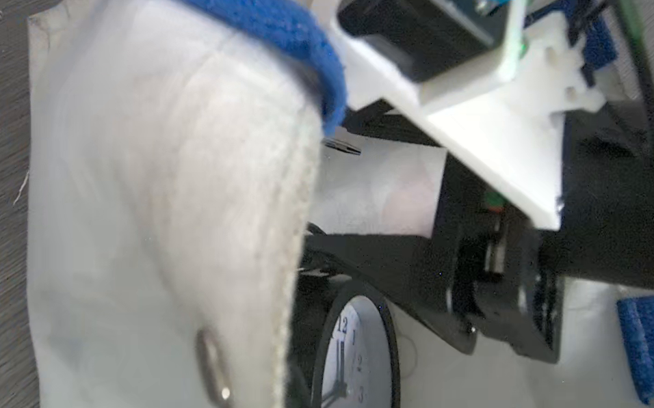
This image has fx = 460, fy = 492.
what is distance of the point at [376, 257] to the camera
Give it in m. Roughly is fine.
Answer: 0.16 m
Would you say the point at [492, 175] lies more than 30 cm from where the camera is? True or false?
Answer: false
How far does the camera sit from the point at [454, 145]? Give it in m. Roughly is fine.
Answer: 0.13 m
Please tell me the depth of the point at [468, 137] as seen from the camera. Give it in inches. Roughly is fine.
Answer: 5 in
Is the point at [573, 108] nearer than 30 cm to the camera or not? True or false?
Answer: true
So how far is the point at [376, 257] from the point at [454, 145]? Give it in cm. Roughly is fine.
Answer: 5 cm
